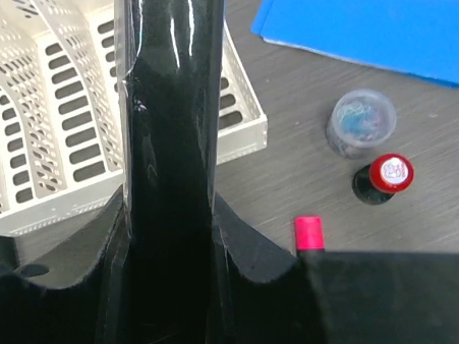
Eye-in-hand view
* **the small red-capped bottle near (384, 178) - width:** 3.3 centimeters
